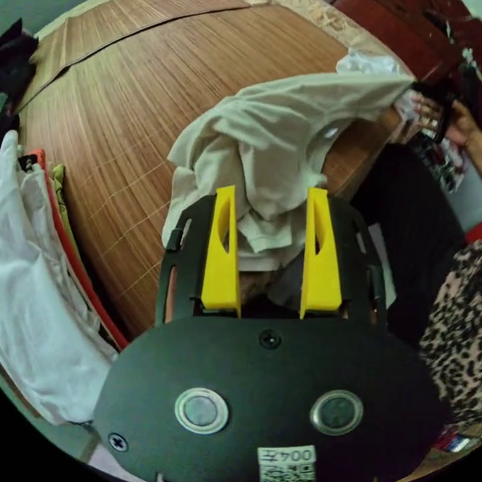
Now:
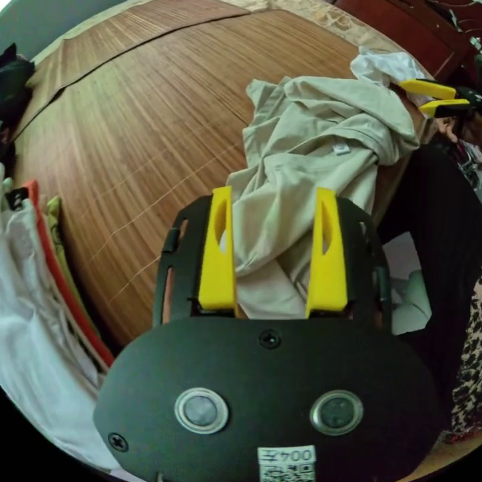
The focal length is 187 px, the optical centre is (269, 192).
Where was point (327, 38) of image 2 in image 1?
[319, 38]
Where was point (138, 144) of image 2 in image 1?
[138, 123]
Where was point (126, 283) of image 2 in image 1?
[120, 237]
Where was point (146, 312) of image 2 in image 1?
[135, 263]
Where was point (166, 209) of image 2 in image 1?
[158, 177]
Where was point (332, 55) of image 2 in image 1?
[321, 54]
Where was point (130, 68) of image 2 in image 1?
[132, 52]
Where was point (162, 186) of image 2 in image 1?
[157, 159]
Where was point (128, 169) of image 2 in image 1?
[128, 143]
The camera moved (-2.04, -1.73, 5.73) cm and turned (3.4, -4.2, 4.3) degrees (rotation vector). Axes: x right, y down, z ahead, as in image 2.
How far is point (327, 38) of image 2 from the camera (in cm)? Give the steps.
Match in image 1: (319, 38)
Lens distortion: too large to triangulate
Depth by eye ≈ 54.2 cm
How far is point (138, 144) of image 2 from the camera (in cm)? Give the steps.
Match in image 1: (138, 123)
Lens distortion: too large to triangulate
Depth by eye ≈ 26.6 cm
